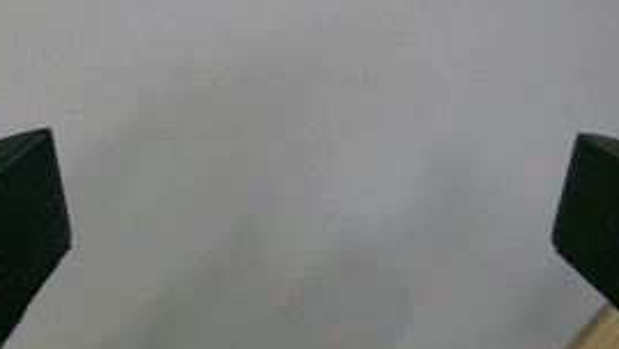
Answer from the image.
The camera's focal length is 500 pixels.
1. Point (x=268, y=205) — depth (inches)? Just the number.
5.6
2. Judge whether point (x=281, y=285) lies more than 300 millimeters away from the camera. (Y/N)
N.
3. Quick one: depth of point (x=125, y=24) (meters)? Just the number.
0.170
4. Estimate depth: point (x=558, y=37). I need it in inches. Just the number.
6.5
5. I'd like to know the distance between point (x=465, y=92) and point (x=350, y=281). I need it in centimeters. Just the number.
7.0
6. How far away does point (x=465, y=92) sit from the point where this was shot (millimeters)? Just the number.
158
